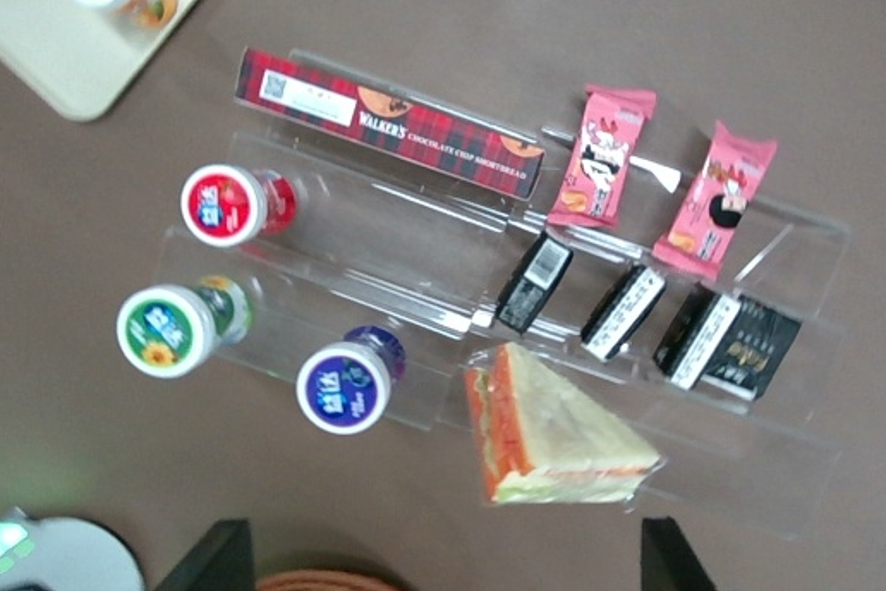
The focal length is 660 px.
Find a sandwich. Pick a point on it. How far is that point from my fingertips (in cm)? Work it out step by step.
Where the fingertips would meet: pixel (453, 525), depth: about 15.5 cm
Sandwich: pixel (553, 430), depth: about 41.2 cm
Ahead = object depth - fingertip depth = 41.2 - 15.5 = 25.7 cm
Right of the fingertips: about 4.6 cm
Down from the fingertips: about 2.9 cm
Distance = sqrt(ahead^2 + right^2 + down^2) = sqrt(25.7^2 + 4.6^2 + 2.9^2) = 26.3 cm
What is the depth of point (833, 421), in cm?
62.4
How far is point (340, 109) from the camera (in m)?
0.498
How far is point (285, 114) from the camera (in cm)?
50.3
